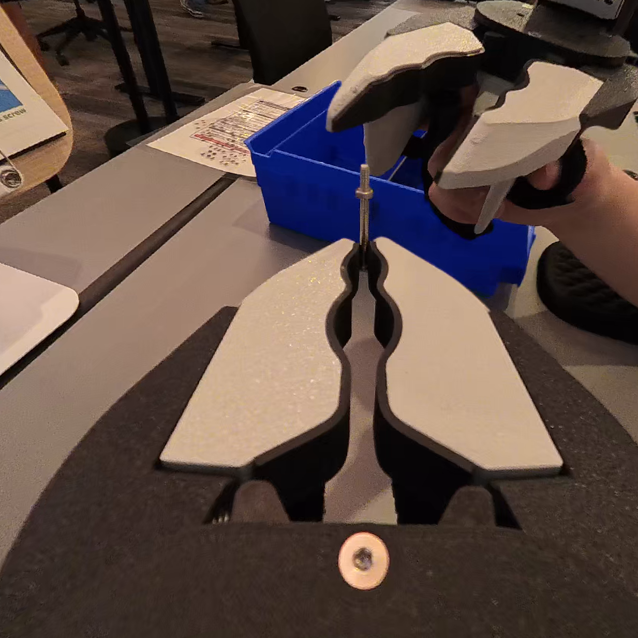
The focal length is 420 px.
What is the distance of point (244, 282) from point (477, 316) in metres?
0.350

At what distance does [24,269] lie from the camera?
17.43 inches

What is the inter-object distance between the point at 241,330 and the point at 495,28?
0.575 ft

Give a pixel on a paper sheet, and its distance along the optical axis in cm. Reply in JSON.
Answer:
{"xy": [221, 121], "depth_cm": 66.0}

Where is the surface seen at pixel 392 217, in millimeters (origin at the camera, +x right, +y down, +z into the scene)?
(75, -103, 384)

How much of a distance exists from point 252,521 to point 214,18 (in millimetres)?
4708

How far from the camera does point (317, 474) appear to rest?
7.7 centimetres

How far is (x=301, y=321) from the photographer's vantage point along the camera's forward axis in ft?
0.308

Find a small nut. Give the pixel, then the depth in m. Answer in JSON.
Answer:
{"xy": [364, 193], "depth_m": 0.130}

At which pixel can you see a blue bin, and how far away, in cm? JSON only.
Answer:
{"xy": [301, 170], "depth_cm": 39.5}

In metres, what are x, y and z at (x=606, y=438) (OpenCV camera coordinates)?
(0.048, 0.019, 0.066)

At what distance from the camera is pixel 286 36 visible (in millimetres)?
1141

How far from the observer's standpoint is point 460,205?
0.686 feet

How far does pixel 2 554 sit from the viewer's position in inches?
11.21

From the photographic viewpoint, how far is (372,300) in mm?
403

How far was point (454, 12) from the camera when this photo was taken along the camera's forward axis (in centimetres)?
17.5
